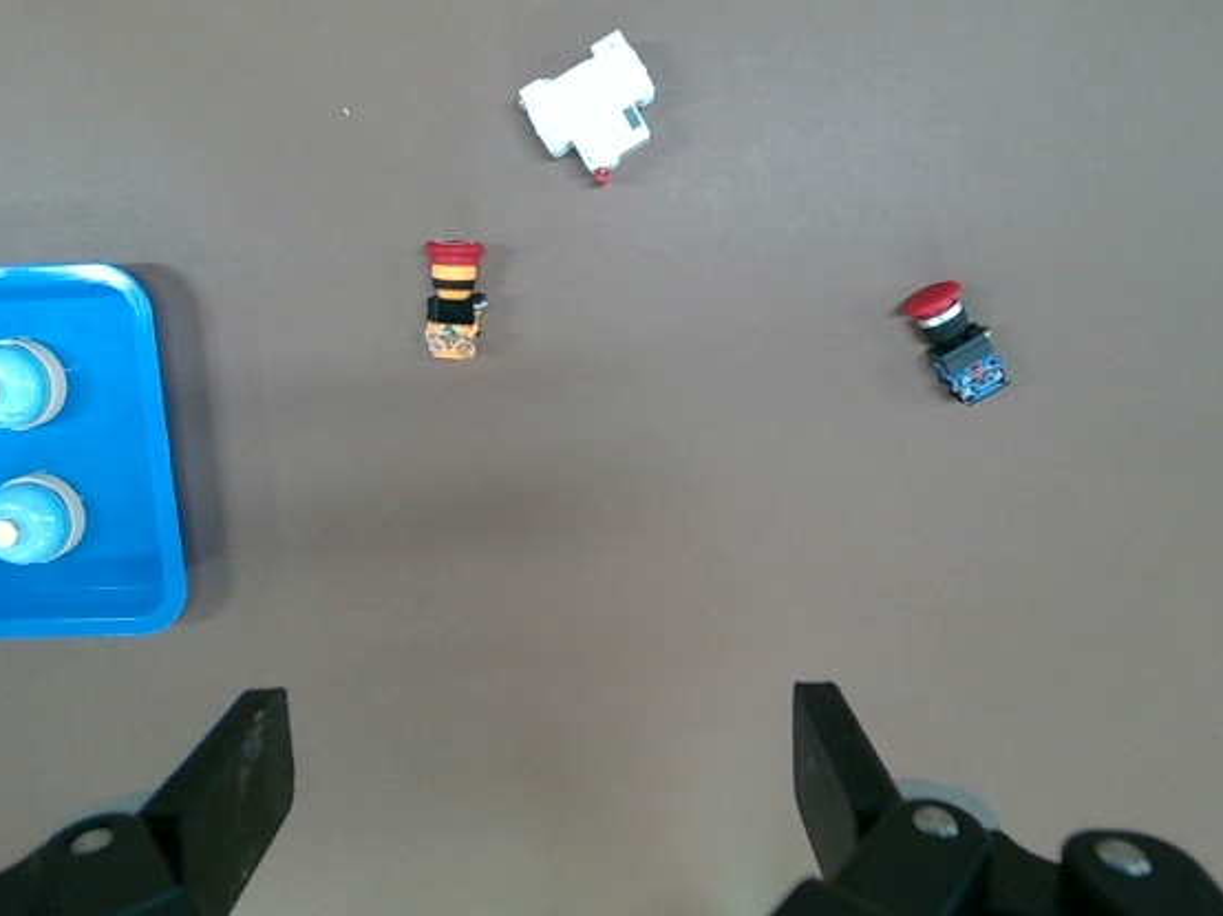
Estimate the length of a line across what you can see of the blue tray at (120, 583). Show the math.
Actual size ≈ 26.7 cm
Edges: (27, 268), (37, 636)
Apparent size = √((37 − 27)² + (636 − 268)²) = 368 px
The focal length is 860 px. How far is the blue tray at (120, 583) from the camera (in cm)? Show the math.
Depth = focal length × actual size / apparent size = 860 × 26.7 / 368 = 62.4 cm
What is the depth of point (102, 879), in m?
0.096
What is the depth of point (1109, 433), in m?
0.590
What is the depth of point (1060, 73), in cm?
55.0
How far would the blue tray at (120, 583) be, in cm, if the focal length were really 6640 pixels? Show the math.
Depth = focal length × actual size / apparent size = 6640 × 26.7 / 368 = 481.8 cm
